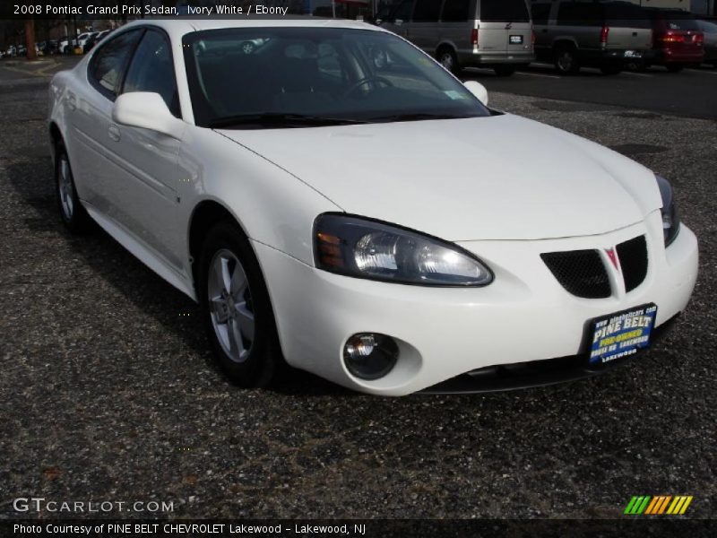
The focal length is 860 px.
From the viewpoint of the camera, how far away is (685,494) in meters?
2.76

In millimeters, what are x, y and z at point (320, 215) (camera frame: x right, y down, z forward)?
(-129, -180, 2908)

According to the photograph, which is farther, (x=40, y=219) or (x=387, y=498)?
(x=40, y=219)

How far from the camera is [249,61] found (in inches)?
160

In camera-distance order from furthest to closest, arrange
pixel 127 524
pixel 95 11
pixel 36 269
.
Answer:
pixel 95 11 > pixel 36 269 > pixel 127 524

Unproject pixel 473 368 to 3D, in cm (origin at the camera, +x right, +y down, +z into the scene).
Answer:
(38, 33, 284)

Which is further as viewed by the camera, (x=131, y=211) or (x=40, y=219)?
(x=40, y=219)

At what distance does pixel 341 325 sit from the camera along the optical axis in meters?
2.80

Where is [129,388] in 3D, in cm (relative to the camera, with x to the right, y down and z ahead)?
(-95, 49, 355)

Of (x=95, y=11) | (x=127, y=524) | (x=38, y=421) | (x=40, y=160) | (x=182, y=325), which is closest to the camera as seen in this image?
(x=127, y=524)

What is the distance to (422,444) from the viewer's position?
307cm

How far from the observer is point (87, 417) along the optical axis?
3.31 metres

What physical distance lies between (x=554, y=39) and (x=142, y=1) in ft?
42.8

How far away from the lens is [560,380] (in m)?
2.98

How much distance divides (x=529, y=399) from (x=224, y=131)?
5.47 feet

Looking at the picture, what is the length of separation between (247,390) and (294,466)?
0.61 meters

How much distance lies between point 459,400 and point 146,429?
1.21 meters

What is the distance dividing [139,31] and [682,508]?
3734 millimetres

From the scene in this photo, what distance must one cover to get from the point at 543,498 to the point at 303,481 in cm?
78

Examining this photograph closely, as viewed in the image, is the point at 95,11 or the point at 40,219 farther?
the point at 95,11

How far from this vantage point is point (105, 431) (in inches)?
126

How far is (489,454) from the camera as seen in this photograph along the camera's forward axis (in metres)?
3.00

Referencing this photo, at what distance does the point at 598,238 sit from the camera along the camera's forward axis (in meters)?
3.00
